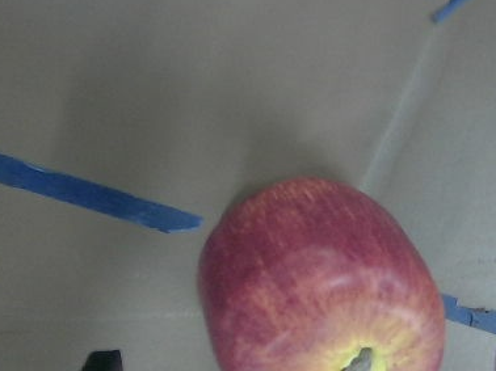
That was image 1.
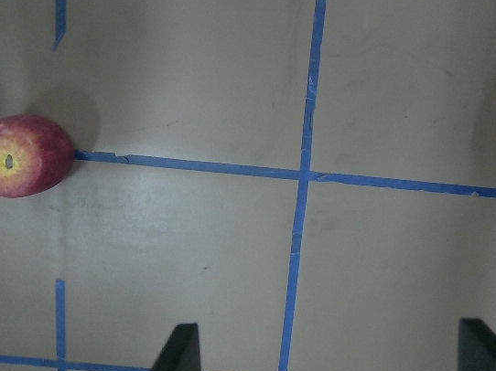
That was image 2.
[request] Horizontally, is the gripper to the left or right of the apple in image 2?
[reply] right
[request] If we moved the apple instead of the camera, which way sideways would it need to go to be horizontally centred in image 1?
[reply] left
